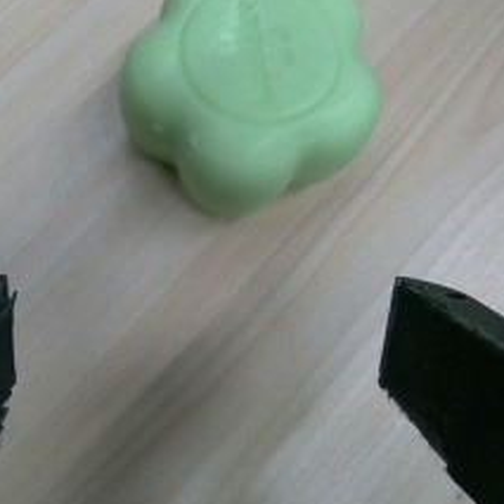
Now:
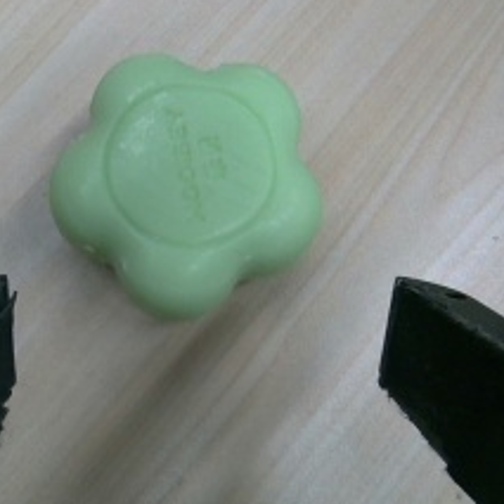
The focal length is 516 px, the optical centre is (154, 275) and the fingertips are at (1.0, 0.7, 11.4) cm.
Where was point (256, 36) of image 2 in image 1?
out of view
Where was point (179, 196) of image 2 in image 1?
[250, 78]
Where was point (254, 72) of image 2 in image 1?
out of view
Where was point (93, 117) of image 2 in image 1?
[166, 10]
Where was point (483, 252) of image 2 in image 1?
out of view
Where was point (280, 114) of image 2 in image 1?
[345, 14]
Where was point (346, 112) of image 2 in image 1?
[396, 44]
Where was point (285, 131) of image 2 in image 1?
[348, 30]
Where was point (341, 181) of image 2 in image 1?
[389, 106]
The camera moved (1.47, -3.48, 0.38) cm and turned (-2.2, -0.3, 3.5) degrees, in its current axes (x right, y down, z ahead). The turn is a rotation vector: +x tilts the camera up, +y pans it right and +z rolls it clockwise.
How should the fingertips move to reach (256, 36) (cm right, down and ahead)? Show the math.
In image 1: out of view, so can't triangulate
Depth ≈ 15.9 cm
Right of the camera = (x - centre x) × depth / focal length = (256 - 154) × 15.9 / 516 = 3.1 cm
Down from the camera = (y - centre y) × depth / focal length = (36 - 275) × 15.9 / 516 = -7.4 cm
From the fingertips = (right, down, depth) - fingertips = (3.1, -7.4, 15.9) - (1.0, 0.7, 11.4) = (2.1, -8.1, 4.5) cm
Between the fingers? no
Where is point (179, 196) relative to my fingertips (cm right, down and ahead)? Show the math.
In image 1: (250, 78)
Lens distortion: small
Corrected for the turn = (250, 78) rotated by (2.2, 0.3, -3.5) degrees = (241, 49)
Parallax in y = 49 - 196 = -147 px
Pixels from centre = 49 - 275 = -226 px
Depth = (focal length × move down - pixels from centre × move ahead) / parallax = (516 × (-3.48) - (-226) × 0.38) / (-147) = (-1795.68 - (-85.88)) / (-147) = -1709.8 / (-147) = 11.6 cm
Right of the camera = (x - centre x) × depth / focal length = (179 - 154) × 11.6 / 516 = 0.6 cm
Down from the camera = (y - centre y) × depth / focal length = (196 - 275) × 11.6 / 516 = -1.8 cm
From the fingertips = (right, down, depth) - fingertips = (0.6, -1.8, 11.6) - (1.0, 0.7, 11.4) = (-0.4, -2.5, 0.2) cm
Between the fingers? no
